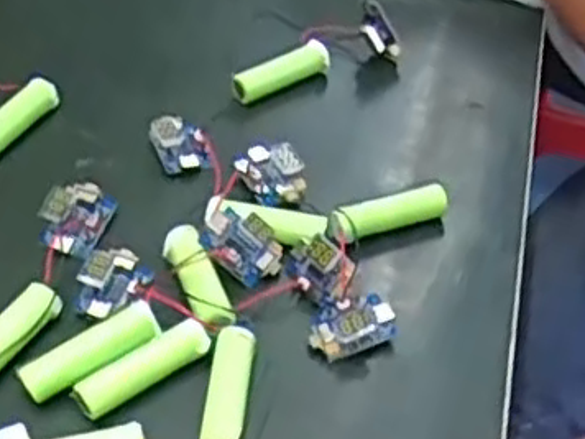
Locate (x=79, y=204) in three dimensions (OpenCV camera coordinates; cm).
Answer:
(-8.7, -0.6, 40.6)

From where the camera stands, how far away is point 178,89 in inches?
19.08

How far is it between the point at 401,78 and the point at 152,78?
12.6 centimetres

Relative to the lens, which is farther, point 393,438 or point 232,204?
point 232,204

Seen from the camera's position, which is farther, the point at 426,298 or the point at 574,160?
the point at 574,160

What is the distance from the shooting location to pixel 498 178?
0.42m

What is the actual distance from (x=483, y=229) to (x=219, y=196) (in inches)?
4.43

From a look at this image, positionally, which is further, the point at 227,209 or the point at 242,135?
the point at 242,135

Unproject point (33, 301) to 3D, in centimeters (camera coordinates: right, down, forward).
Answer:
(-9.6, 3.1, 36.5)

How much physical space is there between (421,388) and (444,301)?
43 millimetres

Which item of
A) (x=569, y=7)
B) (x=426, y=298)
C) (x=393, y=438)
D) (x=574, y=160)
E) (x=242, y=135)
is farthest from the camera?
(x=574, y=160)

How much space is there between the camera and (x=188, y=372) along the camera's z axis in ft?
1.16

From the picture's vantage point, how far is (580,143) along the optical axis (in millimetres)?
1428

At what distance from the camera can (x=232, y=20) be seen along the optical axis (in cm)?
51.2

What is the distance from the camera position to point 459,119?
1.532 ft

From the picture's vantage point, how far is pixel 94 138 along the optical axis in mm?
454

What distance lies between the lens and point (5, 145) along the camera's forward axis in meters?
0.43

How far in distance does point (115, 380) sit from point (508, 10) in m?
0.32

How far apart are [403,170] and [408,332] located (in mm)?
92

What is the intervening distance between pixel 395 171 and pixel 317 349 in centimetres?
10.8

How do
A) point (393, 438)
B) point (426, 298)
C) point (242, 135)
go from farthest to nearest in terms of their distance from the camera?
1. point (242, 135)
2. point (426, 298)
3. point (393, 438)

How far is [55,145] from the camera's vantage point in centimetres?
44.3

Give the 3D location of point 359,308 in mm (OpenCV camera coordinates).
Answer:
(25, 34, 369)
